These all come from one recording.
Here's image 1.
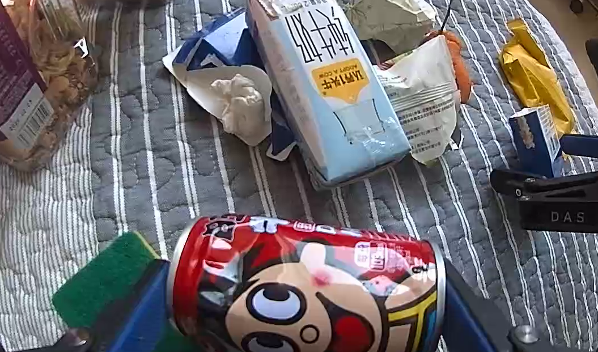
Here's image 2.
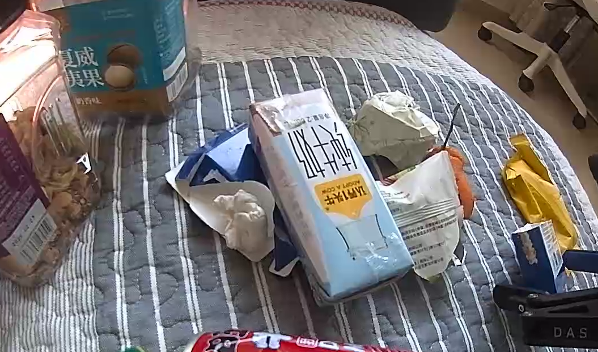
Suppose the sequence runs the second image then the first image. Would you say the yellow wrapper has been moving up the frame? Yes
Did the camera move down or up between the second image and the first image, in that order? Down
